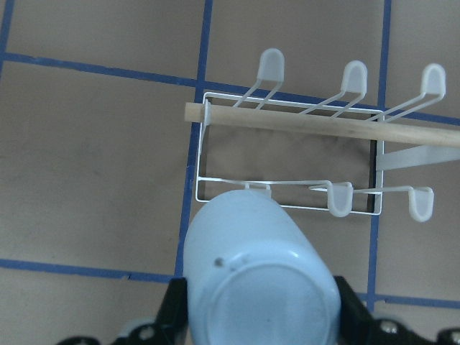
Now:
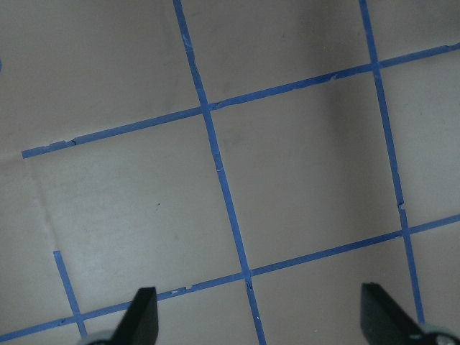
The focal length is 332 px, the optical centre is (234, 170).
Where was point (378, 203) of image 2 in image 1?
out of view
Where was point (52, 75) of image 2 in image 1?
out of view
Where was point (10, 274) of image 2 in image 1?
out of view
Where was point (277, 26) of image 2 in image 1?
[84, 200]
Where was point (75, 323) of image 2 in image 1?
out of view
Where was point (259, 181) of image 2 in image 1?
out of view
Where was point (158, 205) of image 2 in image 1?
out of view
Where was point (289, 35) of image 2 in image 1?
[92, 214]
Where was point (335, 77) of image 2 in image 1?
[127, 277]
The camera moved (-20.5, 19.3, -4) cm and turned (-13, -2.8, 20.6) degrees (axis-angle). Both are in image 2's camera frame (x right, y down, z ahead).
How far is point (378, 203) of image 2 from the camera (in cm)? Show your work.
Match in image 1: out of view, so can't triangulate
Estimated depth ≈ 47.4 cm
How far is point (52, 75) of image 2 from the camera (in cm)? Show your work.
Match in image 1: out of view, so can't triangulate
Estimated depth ≈ 42.9 cm
